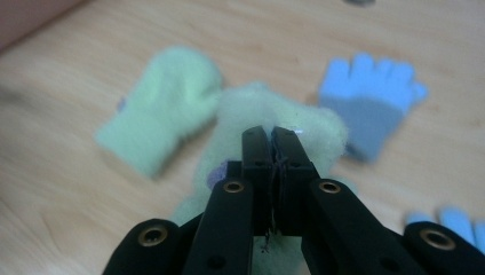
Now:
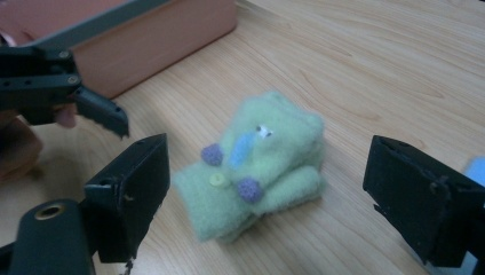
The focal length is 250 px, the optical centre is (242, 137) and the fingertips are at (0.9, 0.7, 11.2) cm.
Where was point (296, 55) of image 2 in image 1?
[178, 9]
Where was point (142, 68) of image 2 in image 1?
out of view
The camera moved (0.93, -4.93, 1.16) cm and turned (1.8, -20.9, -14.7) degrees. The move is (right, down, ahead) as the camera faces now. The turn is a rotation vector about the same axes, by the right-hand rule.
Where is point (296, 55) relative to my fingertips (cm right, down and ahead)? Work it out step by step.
Match in image 1: (178, 9)
Lens distortion: small
With the camera's turn undone = (178, 9) rotated by (-1.8, 20.9, 14.7) degrees = (303, 19)
Shift in y = 19 - 55 = -36 px
Pixels from centre = 19 - 137 = -118 px
Depth = (focal length * move down - pixels from centre * move ahead) / shift = (250 * (-4.93) - (-118) * 1.16) / (-36) = (-1232.5 - (-136.88)) / (-36) = -1095.62 / (-36) = 30.4 cm
Right of the camera: about 6.7 cm
Down from the camera: about -9.9 cm
From the fingertips = (right, down, depth) - fingertips = (6.7, -9.9, 30.4) - (0.9, 0.7, 11.2) = (5.8, -10.6, 19.2) cm
Would the fingertips close on that exact spot? no
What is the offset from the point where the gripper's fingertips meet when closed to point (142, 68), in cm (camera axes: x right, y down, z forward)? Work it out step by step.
Match in image 1: out of view, so can't triangulate
Estimated depth: about 28.6 cm
Right of the camera = (x - centre x) * depth / focal length = (142 - 242) * 28.6 / 250 = -11.4 cm
Down from the camera = (y - centre y) * depth / focal length = (68 - 137) * 28.6 / 250 = -7.9 cm
From the fingertips = (right, down, depth) - fingertips = (-11.4, -7.9, 28.6) - (0.9, 0.7, 11.2) = (-12.3, -8.6, 17.4) cm
Would the fingertips close on that exact spot? no
